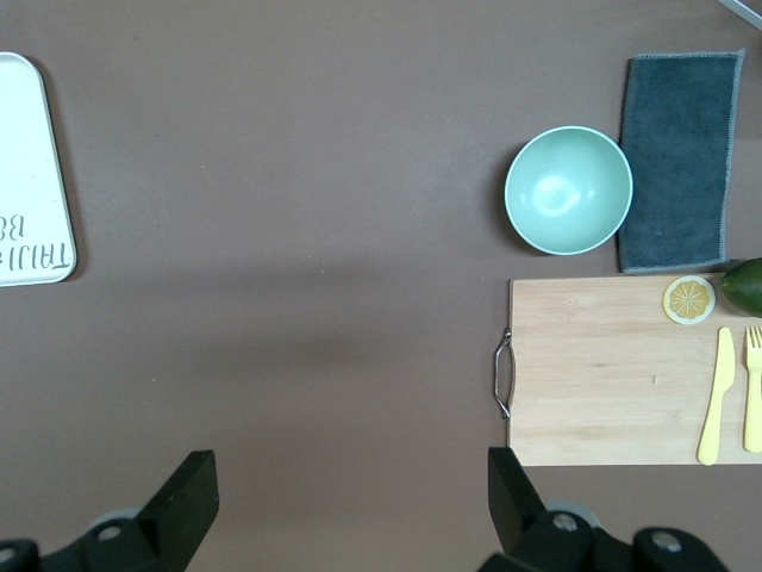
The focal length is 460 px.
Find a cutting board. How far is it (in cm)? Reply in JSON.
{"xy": [614, 378], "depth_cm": 55.5}
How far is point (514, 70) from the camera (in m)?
0.514
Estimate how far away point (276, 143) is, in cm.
53.6
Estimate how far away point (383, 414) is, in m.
0.584
